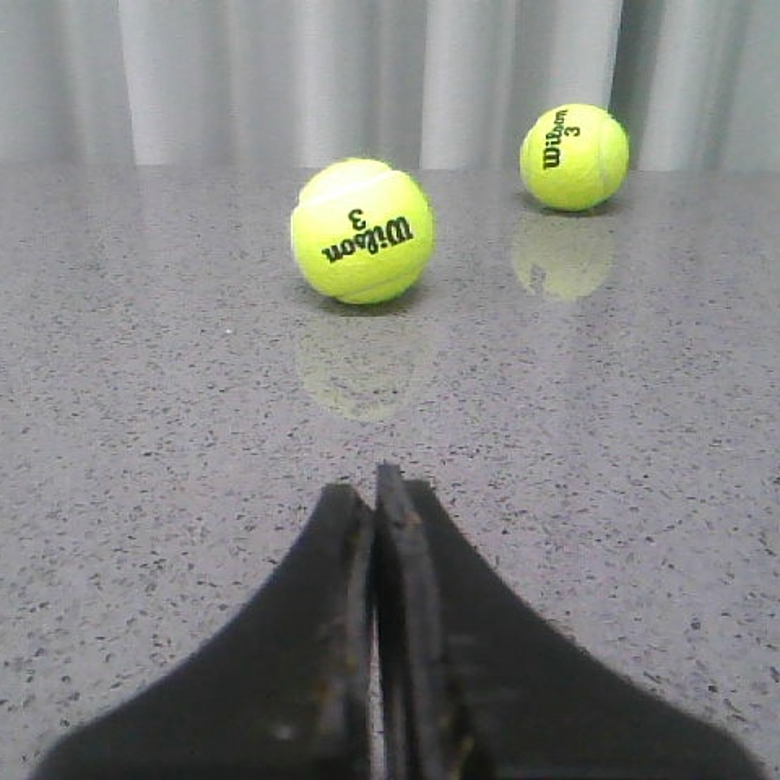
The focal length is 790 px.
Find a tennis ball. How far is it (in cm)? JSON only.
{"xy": [361, 218], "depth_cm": 35.2}
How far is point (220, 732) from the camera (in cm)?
6.0
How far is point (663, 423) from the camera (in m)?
0.29
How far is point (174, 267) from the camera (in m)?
0.43
